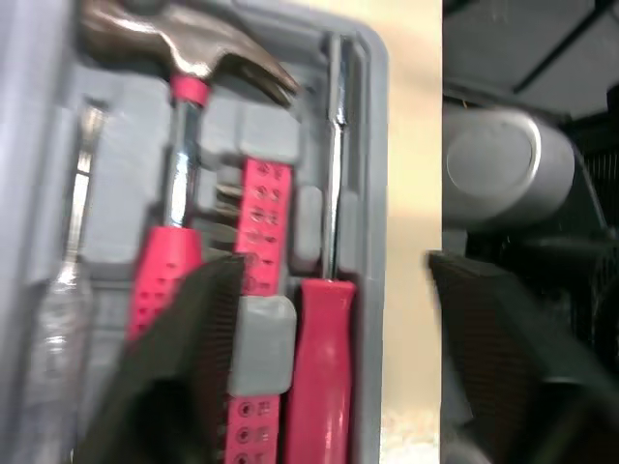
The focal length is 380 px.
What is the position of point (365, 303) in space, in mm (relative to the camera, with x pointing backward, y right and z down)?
(-138, 20, 25)

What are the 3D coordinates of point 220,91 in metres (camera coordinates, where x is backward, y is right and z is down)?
(-0.140, -0.033, -0.052)

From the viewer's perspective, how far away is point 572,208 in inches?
10.60

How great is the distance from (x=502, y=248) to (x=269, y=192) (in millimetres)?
220

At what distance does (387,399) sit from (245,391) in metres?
0.060

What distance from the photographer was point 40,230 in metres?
0.112

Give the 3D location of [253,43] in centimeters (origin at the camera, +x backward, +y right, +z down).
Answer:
(-13.9, -2.0, -7.0)

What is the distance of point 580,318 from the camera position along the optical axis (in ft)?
0.701

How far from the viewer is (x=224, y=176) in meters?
0.134

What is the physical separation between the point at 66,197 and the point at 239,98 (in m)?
0.067

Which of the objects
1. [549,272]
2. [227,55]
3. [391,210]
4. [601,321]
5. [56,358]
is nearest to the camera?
[56,358]

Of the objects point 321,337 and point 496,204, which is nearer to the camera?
point 321,337

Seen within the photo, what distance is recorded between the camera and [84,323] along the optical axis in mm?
116

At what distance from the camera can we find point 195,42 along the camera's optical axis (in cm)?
13.5

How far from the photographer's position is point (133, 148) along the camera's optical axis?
0.125 meters

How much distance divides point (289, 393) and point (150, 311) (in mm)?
53

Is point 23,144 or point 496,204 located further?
point 496,204

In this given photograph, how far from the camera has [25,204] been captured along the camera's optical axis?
0.369 ft

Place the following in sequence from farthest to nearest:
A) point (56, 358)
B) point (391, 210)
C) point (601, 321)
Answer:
point (601, 321)
point (391, 210)
point (56, 358)

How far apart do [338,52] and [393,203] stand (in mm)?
65

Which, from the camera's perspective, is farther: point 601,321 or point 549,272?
point 549,272

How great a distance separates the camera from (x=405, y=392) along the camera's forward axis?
0.496 feet

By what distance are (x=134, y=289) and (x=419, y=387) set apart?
114mm
